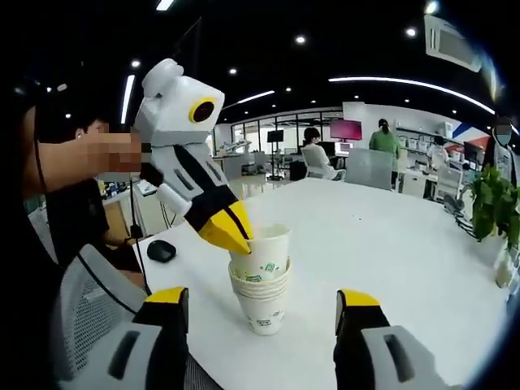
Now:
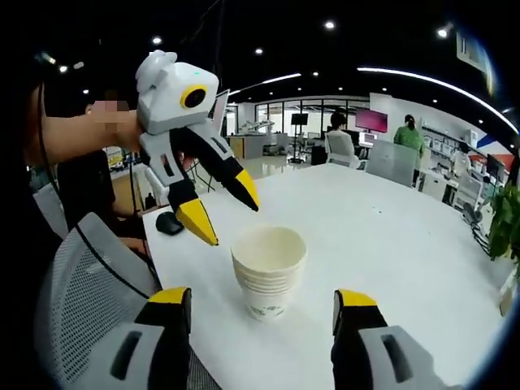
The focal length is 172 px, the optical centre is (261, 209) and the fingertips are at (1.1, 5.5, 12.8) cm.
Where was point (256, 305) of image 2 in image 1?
[254, 314]
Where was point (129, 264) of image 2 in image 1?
[128, 291]
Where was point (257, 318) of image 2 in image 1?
[256, 328]
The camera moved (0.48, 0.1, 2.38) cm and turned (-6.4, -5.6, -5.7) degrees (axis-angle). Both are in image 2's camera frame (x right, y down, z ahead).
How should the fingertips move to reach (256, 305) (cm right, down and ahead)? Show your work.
Same point in image 1: (254, 314)
Lens distortion: too large to triangulate
Estimated depth ≈ 16.8 cm
Right of the camera ≈ -0.5 cm
Down from the camera ≈ 10.6 cm
From the fingertips = (right, down, depth) − fingertips = (-0.5, 10.6, 16.8) − (1.1, 5.5, 12.8) = (-1.6, 5.1, 4.0) cm
Between the fingers? no
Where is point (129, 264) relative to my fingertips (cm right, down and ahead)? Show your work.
Same point in image 1: (128, 291)
Lens distortion: too large to triangulate
Estimated depth ≈ 21.0 cm
Right of the camera ≈ -21.7 cm
Down from the camera ≈ 9.1 cm
From the fingertips = (right, down, depth) − fingertips = (-21.7, 9.1, 21.0) − (1.1, 5.5, 12.8) = (-22.8, 3.6, 8.2) cm
Between the fingers? no
